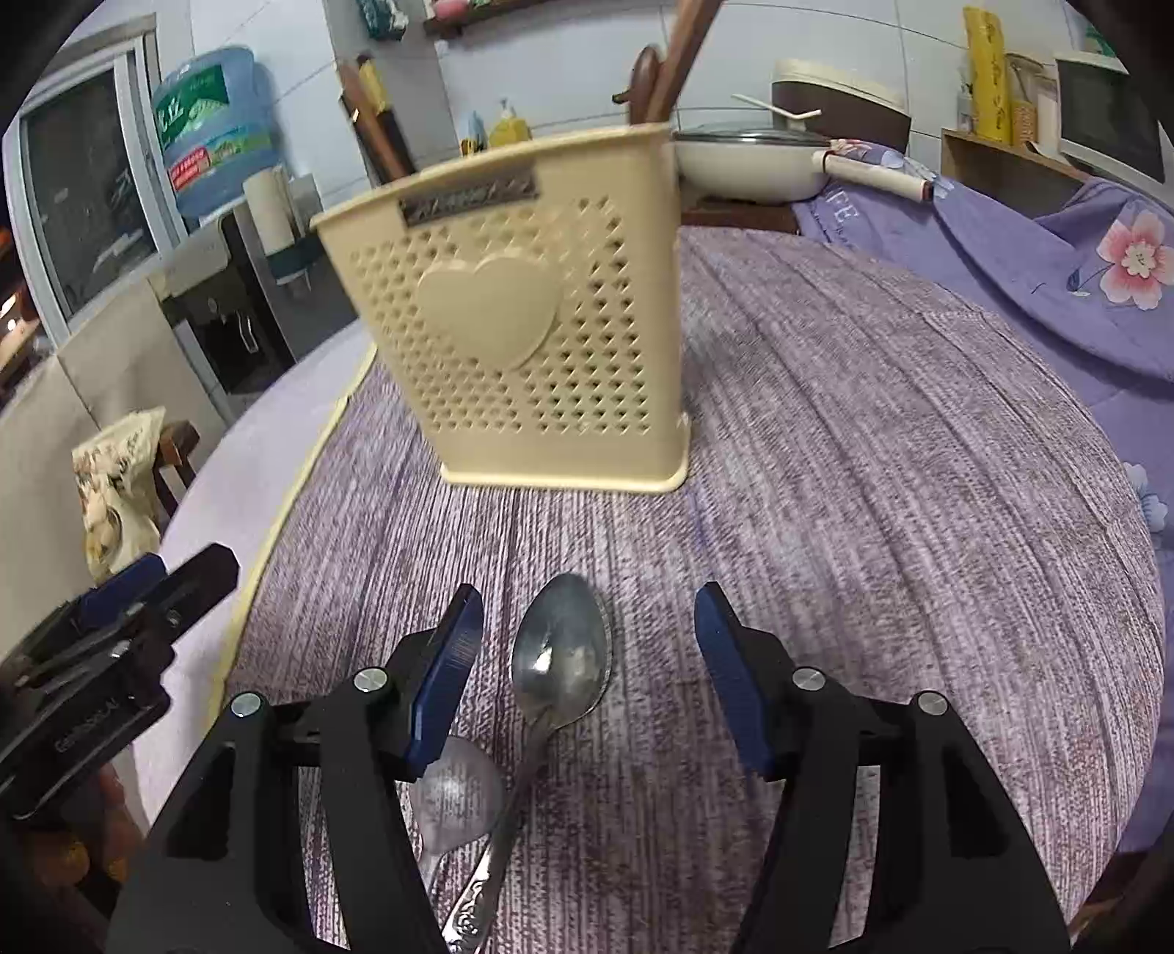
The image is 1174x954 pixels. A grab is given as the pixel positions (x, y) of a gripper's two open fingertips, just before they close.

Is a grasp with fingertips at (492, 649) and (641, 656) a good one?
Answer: Yes

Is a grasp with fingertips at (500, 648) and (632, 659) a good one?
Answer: Yes

